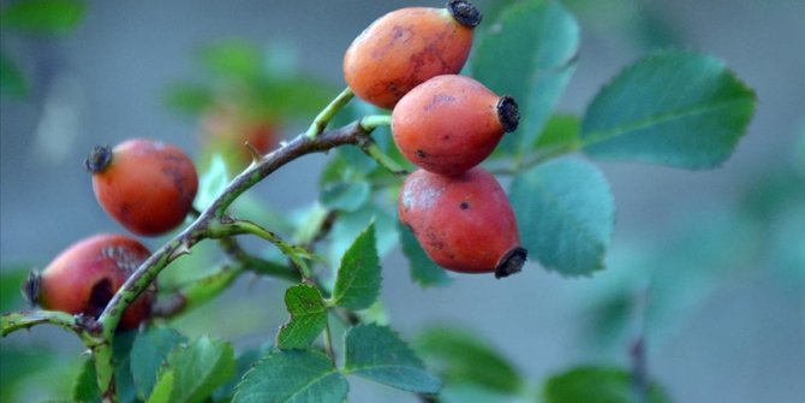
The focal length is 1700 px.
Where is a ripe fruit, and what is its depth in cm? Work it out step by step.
Position in the image: (451, 123)
Edges: (394, 134), (517, 111)
Size in pixels = sqrt((517 - 394)^2 + (134 - 111)^2) = 125 px
True size: about 1.7 cm
Depth = focal length * true size / size in pixels = 1700 * 1.7 / 125 = 23.1 cm
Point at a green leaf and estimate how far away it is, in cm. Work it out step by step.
Position in the image: (669, 112)
Edges: (582, 125), (753, 100)
Size in pixels = sqrt((753 - 582)^2 + (125 - 100)^2) = 173 px
True size: about 3.1 cm
Depth = focal length * true size / size in pixels = 1700 * 3.1 / 173 = 30.5 cm
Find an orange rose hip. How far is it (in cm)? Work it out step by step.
Position in the image: (463, 221)
Edges: (405, 182), (524, 262)
Size in pixels = sqrt((524 - 405)^2 + (262 - 182)^2) = 143 px
True size: about 2.0 cm
Depth = focal length * true size / size in pixels = 1700 * 2.0 / 143 = 23.8 cm
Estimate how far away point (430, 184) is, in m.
0.242
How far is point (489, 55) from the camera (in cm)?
31.3
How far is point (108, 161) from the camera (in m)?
0.261
